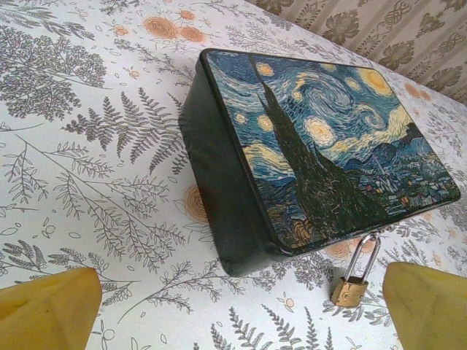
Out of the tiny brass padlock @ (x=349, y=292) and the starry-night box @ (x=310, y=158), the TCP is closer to the starry-night box.
